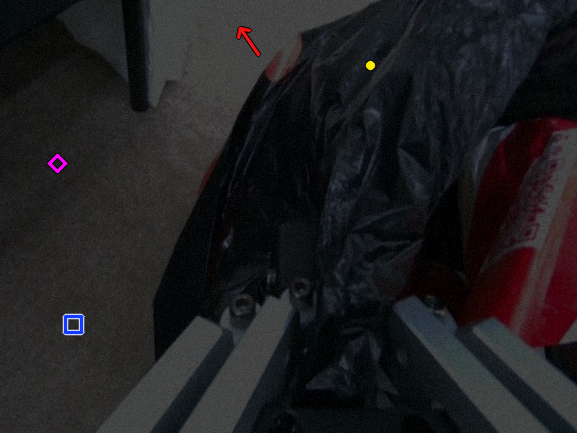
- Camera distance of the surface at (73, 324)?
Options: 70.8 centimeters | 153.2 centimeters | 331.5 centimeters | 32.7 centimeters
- 32.7 centimeters
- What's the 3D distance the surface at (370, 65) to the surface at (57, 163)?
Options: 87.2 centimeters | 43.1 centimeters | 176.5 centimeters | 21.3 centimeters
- 43.1 centimeters
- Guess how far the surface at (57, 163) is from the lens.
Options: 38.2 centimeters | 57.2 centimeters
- 38.2 centimeters
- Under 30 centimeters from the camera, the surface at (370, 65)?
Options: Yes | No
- Yes
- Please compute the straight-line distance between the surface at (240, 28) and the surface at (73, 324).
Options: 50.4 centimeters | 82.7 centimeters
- 50.4 centimeters
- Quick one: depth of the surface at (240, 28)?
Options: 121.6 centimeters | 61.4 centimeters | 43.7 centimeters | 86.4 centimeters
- 61.4 centimeters
